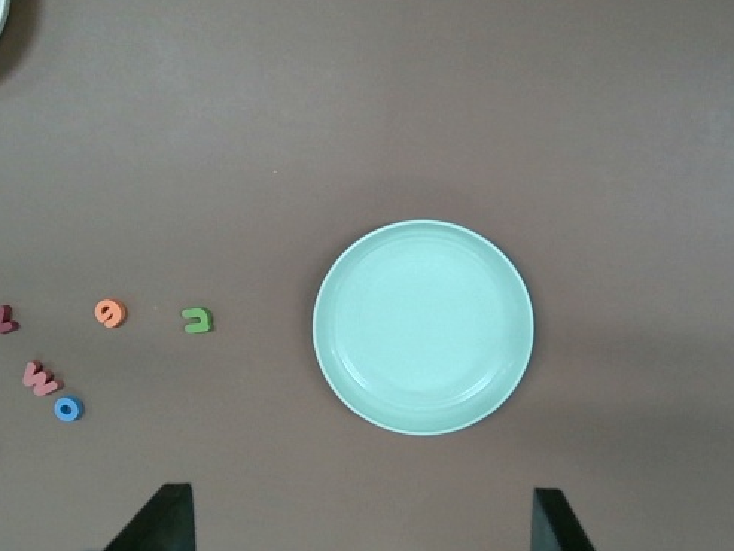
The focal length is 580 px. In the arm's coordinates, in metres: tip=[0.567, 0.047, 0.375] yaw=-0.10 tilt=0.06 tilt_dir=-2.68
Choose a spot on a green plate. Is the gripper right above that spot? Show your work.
Green plate: at (425, 325)
Where the gripper would land: (410, 296)
Error right in the image ≈ 0.013 m
Error up in the image ≈ -0.028 m
Image right, in the arm's axes = (cos(yaw), sin(yaw)) = (cos(-0.10), sin(-0.10)) = (0.995, -0.100)
Image up, in the arm's axes = (-sin(yaw), cos(yaw)) = (0.100, 0.995)
Move = error right * image right + error up * image up = 0.013 * (0.995, -0.100) + (-0.028) * (0.100, 0.995) = (0.010, -0.029) m
New position = tip + move = (0.567, 0.047) + (0.010, -0.029) = (0.577, 0.018) m
Length of the move = sqrt(0.010^2 + (-0.029)^2) = 0.031 m
Lined up (within 0.02 m)? 0.031 >= 0.02, so no
